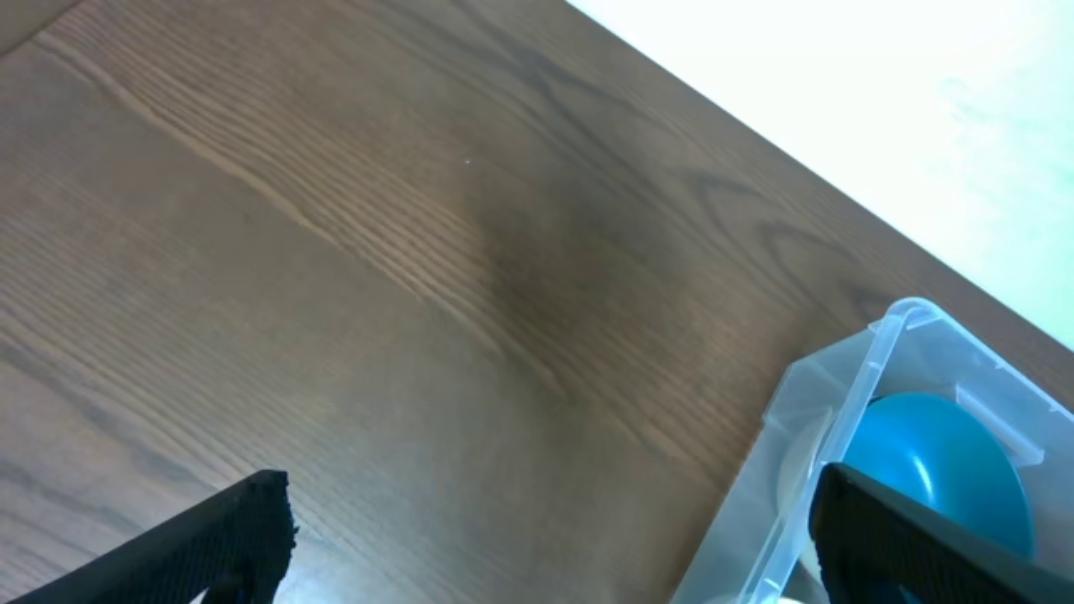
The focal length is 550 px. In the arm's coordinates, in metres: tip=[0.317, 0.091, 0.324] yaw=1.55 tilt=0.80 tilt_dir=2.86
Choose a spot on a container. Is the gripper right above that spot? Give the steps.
Container: pixel (915, 353)
Where the gripper would land: (424, 480)
Error right in the image: about 0.349 m
Error up in the image: about 0.092 m
Image right, in the arm's axes = (cos(yaw), sin(yaw)) = (cos(1.55), sin(1.55)) = (0.021, 1.000)
Image up, in the arm's axes = (-sin(yaw), cos(yaw)) = (-1.000, 0.021)
Move = error right * image right + error up * image up = 0.349 * (0.021, 1.000) + 0.092 * (-1.000, 0.021) = (-0.085, 0.351) m
Target = tip + move = (0.317, 0.091) + (-0.085, 0.351) = (0.232, 0.442) m
Length of the move = sqrt((-0.085)^2 + 0.351^2) = 0.361 m
Lined up (within 0.02 m)? 0.361 >= 0.02, so no
